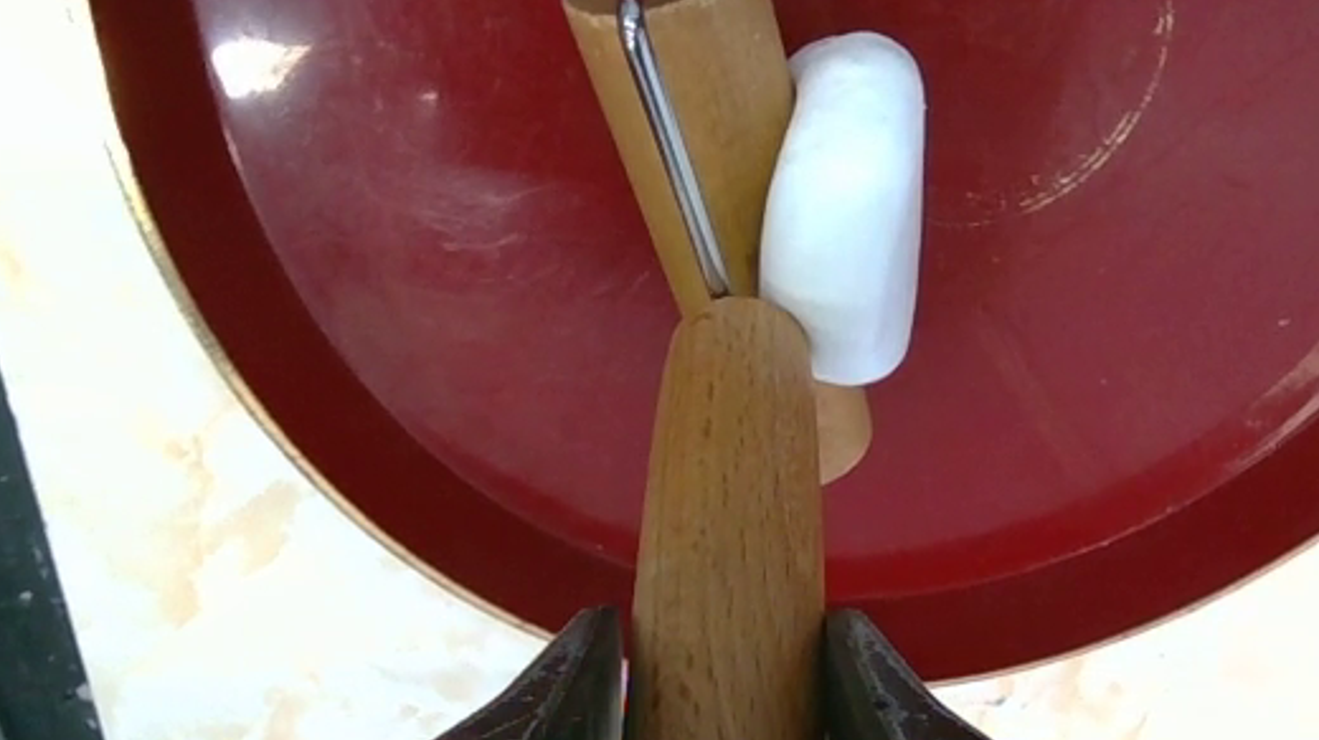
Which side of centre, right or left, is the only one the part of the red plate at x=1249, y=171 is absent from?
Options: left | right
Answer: left
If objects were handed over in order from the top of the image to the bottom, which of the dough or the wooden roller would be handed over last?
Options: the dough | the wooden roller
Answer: the wooden roller
